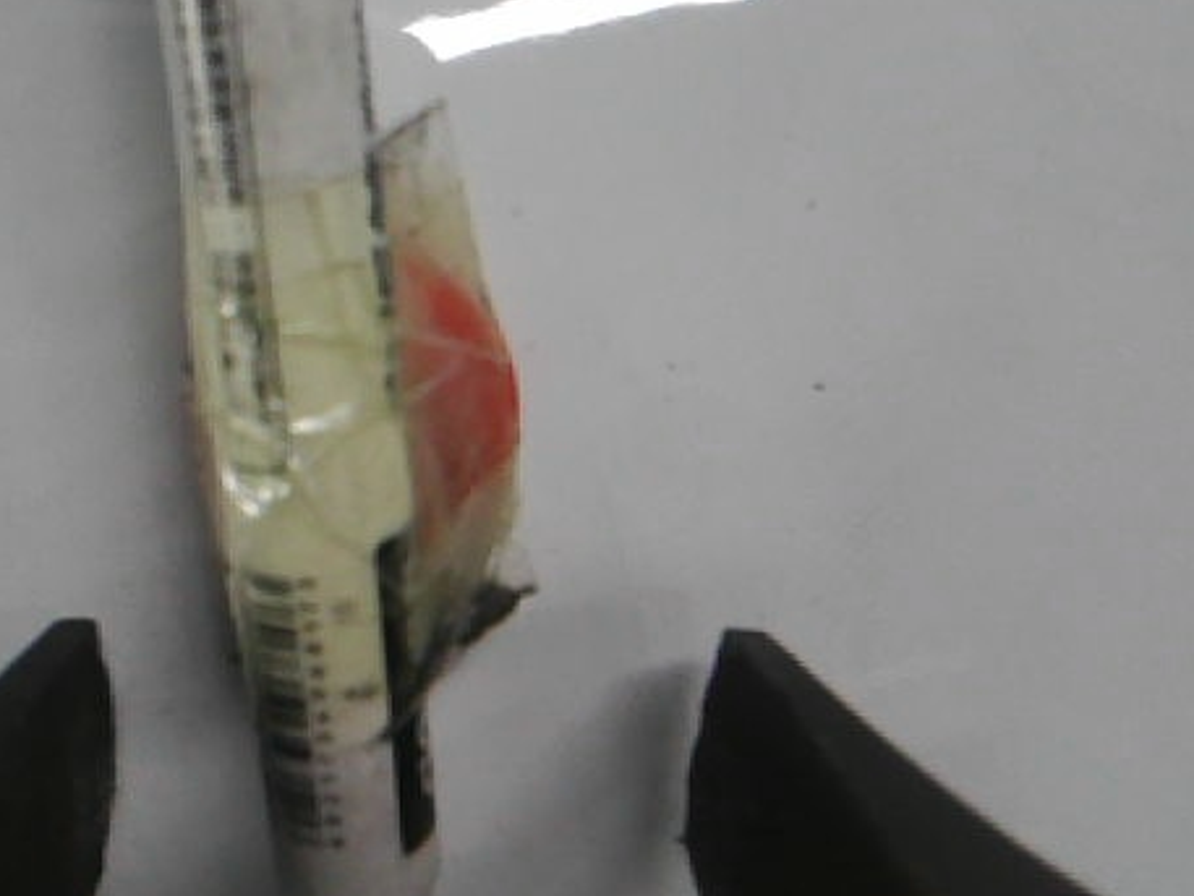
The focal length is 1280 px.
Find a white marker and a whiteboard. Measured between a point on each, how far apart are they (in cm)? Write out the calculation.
White marker: pixel (291, 377), depth ~ 9.7 cm
Whiteboard: pixel (931, 299), depth ~ 12.6 cm
Offset across the image ~ 6.0 cm
Depth offset = 12.6 - 9.7 = 2.9 cm
Straight-line distance = sqrt(offset across the image**2 + depth offset**2) = sqrt(6.0**2 + 2.9**2) = 6.7 cm
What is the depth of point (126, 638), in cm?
12.4
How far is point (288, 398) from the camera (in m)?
0.097
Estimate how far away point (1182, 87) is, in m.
0.125
